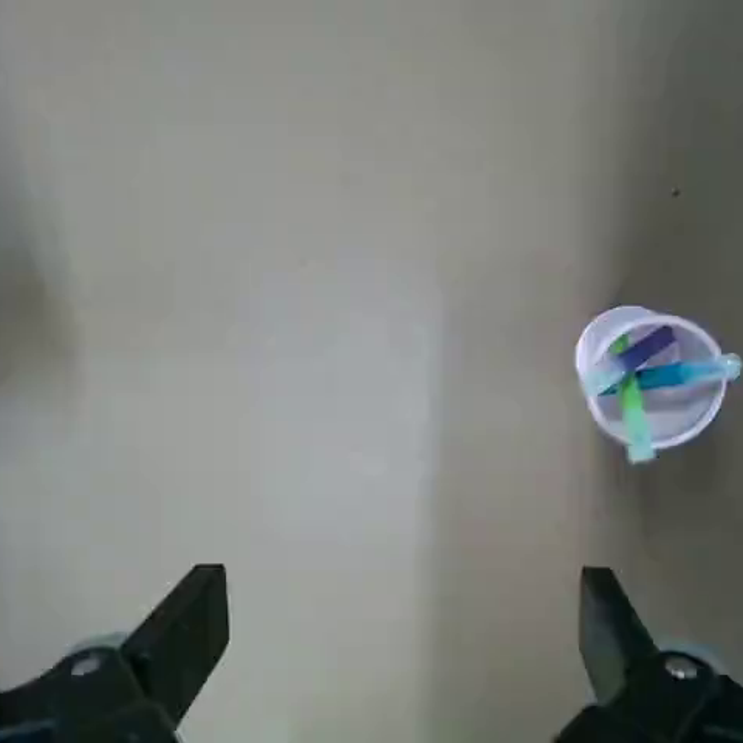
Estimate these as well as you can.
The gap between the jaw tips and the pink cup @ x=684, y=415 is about 31.8 centimeters.
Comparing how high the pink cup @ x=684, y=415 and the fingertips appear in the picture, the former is higher.
